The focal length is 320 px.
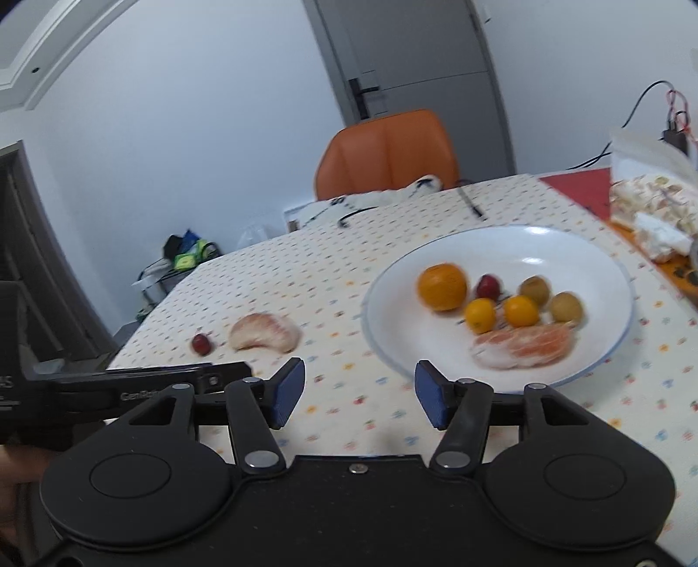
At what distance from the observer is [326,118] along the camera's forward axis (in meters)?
1.591

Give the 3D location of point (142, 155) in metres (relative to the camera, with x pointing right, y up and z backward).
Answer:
(-1.421, 0.867, -1.662)

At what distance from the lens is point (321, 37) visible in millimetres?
1342

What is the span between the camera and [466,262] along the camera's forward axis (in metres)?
0.299

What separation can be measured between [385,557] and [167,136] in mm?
2211

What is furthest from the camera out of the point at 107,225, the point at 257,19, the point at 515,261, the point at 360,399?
the point at 107,225

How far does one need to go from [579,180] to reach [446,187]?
1.356 ft

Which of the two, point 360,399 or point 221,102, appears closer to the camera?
point 360,399

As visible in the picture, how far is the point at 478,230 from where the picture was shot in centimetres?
30.4

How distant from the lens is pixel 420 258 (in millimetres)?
304

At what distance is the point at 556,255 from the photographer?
0.827 feet

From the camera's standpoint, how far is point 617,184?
281 mm

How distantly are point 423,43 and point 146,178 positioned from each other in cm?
188.6

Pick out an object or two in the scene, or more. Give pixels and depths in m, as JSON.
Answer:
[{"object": "white plate", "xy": [524, 244], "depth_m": 0.277}]

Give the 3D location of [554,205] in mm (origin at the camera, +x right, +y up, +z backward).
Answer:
(277, 117, -391)

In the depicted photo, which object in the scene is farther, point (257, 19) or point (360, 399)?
point (257, 19)

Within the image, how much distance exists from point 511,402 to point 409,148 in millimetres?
947

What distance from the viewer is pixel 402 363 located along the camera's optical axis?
196 mm
